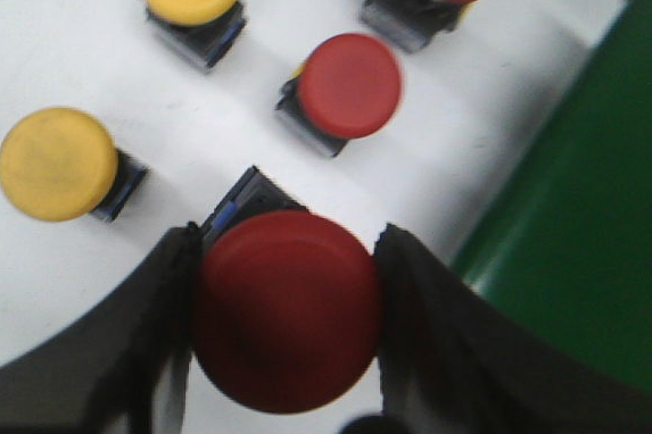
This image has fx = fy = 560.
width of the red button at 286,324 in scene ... 0.034 meters
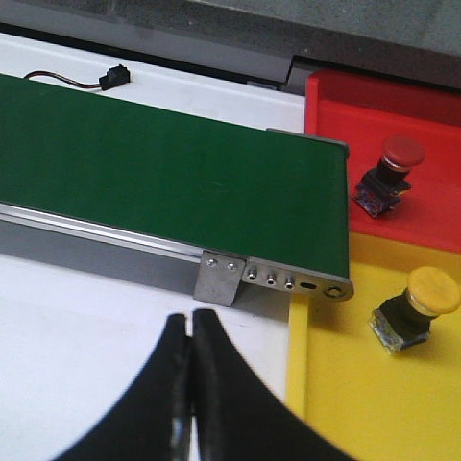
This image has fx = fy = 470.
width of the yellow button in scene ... 0.035 meters
